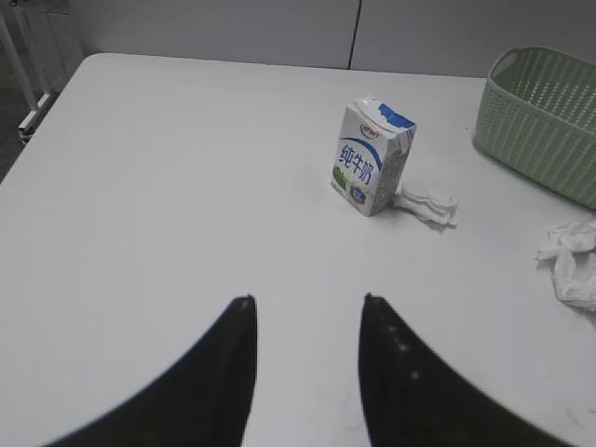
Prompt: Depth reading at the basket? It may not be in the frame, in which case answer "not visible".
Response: 491 mm

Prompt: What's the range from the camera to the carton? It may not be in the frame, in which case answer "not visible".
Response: 446 mm

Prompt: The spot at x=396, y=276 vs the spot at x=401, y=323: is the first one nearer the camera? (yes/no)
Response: No

